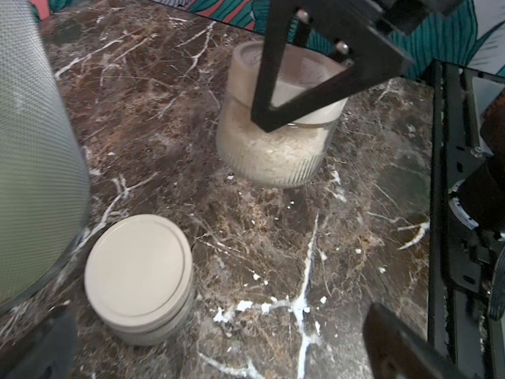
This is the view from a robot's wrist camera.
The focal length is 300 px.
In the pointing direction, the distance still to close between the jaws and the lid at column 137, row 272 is 10 centimetres.
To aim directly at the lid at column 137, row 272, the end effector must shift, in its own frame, down.
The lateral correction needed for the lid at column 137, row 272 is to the left.
